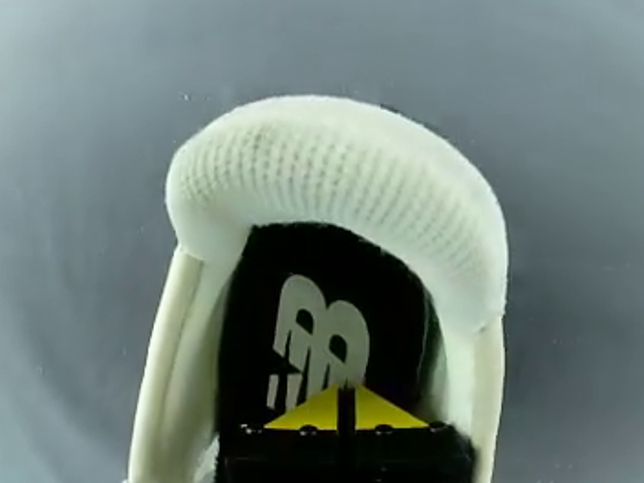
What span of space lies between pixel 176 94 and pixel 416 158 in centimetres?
14.2

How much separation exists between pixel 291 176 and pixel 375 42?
0.118 meters

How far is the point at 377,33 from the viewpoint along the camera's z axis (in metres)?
0.159

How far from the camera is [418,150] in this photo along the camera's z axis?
70mm

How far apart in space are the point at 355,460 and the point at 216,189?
64mm

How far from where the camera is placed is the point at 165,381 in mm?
79

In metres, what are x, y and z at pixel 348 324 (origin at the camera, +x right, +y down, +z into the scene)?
(0.008, 0.025, 0.115)

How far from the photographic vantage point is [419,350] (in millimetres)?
114

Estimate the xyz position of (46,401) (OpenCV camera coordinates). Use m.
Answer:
(-0.158, 0.090, 0.164)

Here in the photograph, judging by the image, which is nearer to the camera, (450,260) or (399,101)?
(450,260)

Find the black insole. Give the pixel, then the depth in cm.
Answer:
(317, 322), 11.5 cm

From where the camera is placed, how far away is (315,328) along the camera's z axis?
115 mm

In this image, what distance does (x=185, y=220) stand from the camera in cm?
8.4

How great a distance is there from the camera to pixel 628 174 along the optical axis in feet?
0.467

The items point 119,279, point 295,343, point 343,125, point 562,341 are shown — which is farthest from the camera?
point 119,279

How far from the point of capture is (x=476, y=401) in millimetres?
81

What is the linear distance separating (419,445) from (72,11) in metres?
0.293

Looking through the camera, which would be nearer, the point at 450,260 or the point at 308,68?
the point at 450,260
